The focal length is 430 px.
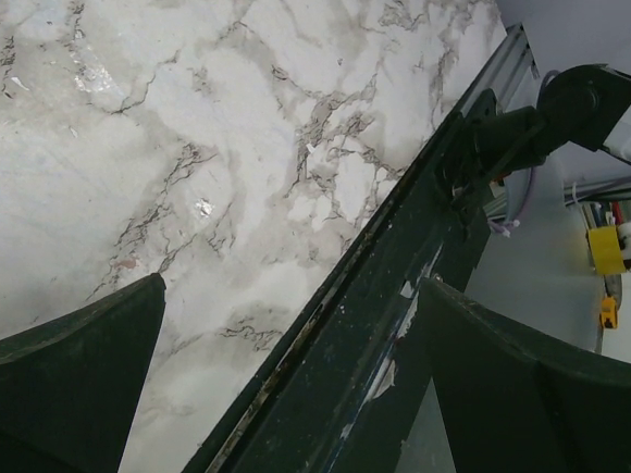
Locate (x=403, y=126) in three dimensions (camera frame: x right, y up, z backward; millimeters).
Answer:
(77, 97, -375)

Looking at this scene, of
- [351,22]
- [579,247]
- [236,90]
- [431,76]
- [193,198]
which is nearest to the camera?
[193,198]

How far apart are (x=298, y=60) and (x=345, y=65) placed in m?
0.05

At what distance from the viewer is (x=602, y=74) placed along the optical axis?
357 millimetres

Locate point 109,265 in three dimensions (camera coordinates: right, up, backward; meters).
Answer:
(-0.089, -0.013, -0.182)

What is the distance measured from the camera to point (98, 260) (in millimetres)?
179

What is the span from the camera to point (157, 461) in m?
0.19

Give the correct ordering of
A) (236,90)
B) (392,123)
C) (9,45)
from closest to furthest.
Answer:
(9,45) < (236,90) < (392,123)

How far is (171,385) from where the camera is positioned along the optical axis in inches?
7.74

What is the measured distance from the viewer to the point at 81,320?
10.0 cm

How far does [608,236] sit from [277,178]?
2.589 feet

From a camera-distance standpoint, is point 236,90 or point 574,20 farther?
point 574,20

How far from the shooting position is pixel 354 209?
0.31m

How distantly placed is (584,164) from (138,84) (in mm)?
750

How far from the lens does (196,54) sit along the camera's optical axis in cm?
22.7

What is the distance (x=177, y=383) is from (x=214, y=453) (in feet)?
0.14

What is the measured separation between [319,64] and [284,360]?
20.2cm

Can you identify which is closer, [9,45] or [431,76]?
[9,45]

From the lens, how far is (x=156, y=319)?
0.14 meters

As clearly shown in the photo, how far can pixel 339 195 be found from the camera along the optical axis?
30.1 centimetres

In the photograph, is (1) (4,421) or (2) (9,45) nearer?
(1) (4,421)

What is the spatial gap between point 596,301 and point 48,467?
0.94 meters

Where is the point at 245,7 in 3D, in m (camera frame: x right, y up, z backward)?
(-0.043, 0.140, -0.256)
